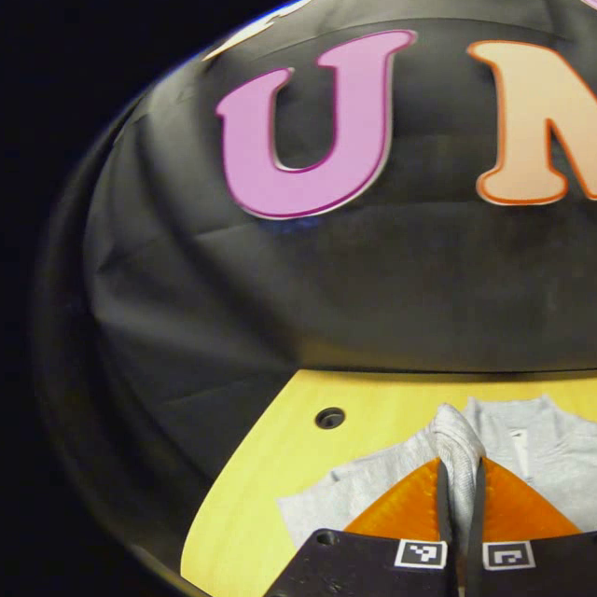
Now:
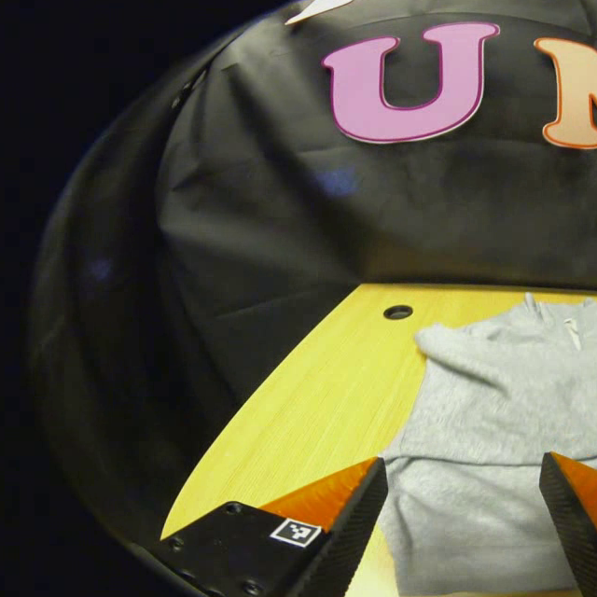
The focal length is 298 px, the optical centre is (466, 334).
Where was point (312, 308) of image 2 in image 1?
[251, 399]
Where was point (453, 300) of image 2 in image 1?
[390, 400]
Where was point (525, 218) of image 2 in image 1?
[464, 301]
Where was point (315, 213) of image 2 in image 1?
[232, 301]
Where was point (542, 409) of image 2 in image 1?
hidden
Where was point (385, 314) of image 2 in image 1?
[317, 421]
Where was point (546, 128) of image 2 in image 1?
[482, 180]
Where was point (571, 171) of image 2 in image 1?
[520, 236]
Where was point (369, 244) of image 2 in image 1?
[293, 335]
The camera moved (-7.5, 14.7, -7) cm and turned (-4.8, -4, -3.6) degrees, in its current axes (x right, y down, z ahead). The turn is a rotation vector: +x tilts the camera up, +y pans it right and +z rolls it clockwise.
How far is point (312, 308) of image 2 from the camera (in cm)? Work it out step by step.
Match in image 1: (251, 399)
Lens distortion: too large to triangulate
Depth by eye: about 59.7 cm
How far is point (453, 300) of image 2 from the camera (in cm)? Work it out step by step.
Match in image 1: (390, 400)
Lens distortion: too large to triangulate
Depth by eye: about 55.4 cm
